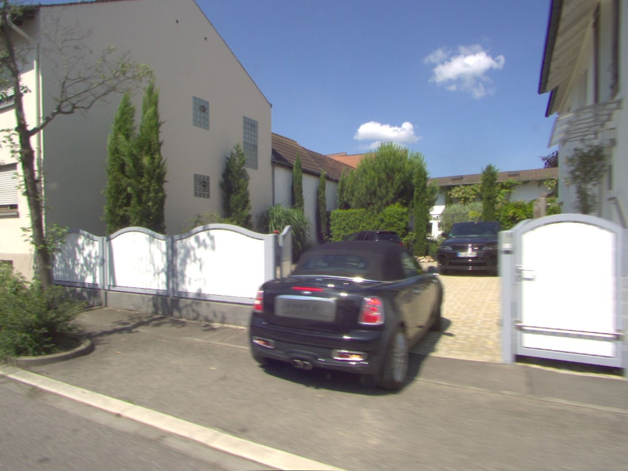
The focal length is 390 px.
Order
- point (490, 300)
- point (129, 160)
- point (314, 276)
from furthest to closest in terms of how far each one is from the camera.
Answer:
1. point (129, 160)
2. point (490, 300)
3. point (314, 276)

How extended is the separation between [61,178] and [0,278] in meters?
3.89

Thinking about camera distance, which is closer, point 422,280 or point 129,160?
point 422,280

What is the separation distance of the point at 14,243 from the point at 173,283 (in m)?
5.95

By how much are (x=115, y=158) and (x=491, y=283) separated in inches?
402

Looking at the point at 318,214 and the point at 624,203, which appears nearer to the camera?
the point at 624,203

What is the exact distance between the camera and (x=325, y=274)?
4296mm

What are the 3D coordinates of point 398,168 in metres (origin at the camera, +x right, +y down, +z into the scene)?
(4.35, -3.30, 20.21)

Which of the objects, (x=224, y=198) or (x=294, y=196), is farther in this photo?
(x=294, y=196)

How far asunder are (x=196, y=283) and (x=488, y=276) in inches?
367

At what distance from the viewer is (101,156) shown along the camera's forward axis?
10298mm

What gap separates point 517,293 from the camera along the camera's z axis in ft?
14.7

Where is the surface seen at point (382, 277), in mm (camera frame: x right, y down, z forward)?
(727, 429, 4171)

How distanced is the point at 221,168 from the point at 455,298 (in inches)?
378

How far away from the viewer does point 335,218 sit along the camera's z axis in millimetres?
20884

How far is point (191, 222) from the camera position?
13092 millimetres

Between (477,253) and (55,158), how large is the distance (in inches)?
462

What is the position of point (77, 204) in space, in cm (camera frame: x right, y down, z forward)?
(-616, -79, 971)

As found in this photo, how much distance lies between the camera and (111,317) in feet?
22.5

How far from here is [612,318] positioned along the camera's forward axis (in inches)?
164

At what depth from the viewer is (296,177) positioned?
59.9ft

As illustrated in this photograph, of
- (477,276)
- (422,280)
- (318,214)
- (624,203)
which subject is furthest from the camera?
(318,214)

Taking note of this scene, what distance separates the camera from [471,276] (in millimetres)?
12230
